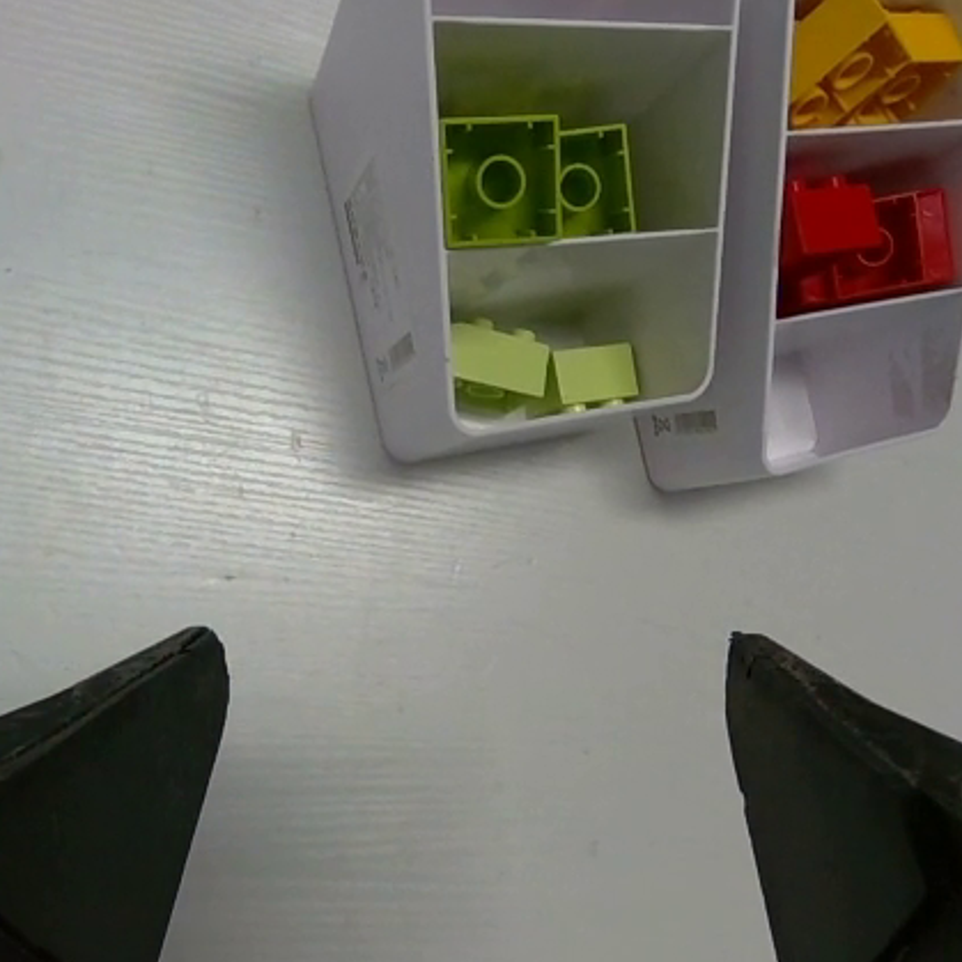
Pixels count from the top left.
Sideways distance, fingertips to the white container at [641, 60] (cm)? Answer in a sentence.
The off-center distance of the white container at [641, 60] from the gripper centerline is 4.4 cm to the right.
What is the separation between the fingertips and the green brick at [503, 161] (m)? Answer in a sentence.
From the end effector fingertips to the green brick at [503, 161] it is 0.149 m.
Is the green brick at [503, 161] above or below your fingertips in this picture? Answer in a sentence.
In the picture, the green brick at [503, 161] is above the fingertips.
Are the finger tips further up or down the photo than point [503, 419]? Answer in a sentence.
The finger tips are further down in the photo.
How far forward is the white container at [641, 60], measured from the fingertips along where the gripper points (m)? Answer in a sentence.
Along the gripper's pointing direction, the white container at [641, 60] lies ahead of the fingertips by 0.194 m.
